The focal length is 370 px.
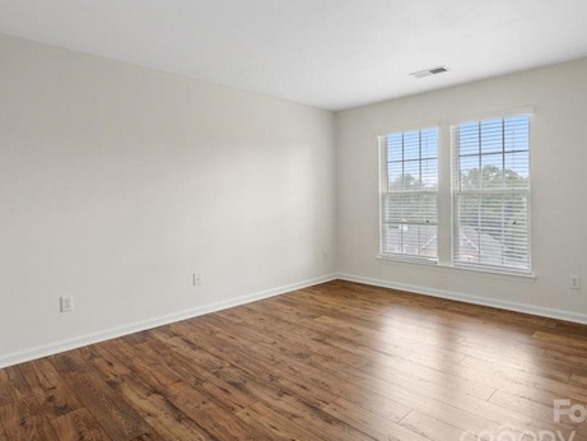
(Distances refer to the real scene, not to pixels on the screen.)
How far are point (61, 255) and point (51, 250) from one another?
3.6 inches

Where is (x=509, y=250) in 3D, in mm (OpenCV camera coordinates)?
(2372, 317, 4240)

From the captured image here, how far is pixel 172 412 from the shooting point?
227cm

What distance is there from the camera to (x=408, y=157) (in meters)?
5.04

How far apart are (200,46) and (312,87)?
5.43ft

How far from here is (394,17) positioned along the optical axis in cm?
269

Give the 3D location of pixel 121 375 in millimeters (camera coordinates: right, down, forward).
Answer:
(-1259, 1123, 2735)

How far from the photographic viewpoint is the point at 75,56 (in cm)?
314

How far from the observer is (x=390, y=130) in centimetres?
512

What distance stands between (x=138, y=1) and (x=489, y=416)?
335cm

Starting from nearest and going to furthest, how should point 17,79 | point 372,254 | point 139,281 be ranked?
1. point 17,79
2. point 139,281
3. point 372,254

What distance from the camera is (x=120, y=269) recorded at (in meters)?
3.51

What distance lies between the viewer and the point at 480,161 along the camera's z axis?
439 cm

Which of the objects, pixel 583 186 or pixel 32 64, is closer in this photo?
pixel 32 64

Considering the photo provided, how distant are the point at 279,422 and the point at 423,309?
262cm

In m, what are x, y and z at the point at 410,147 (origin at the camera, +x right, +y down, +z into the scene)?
(1.55, -0.99, 5.00)

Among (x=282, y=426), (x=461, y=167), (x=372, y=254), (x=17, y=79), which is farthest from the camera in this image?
(x=372, y=254)

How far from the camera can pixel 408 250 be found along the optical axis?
5123 mm

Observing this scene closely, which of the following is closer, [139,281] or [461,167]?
[139,281]

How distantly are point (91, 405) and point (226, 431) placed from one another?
918 mm

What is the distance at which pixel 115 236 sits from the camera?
11.3 feet

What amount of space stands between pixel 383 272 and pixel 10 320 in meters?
4.27
